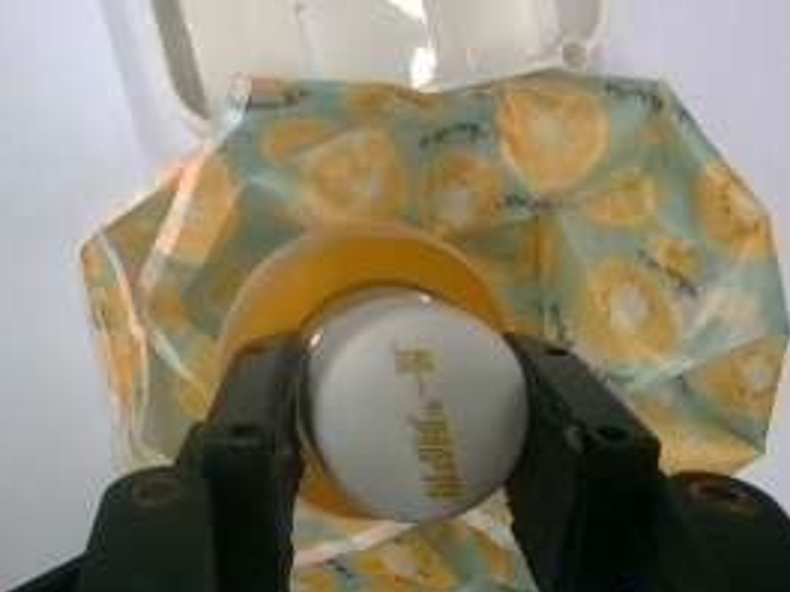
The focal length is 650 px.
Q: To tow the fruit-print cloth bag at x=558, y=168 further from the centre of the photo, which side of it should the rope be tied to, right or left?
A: right
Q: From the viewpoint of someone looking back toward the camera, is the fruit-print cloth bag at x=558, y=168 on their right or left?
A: left
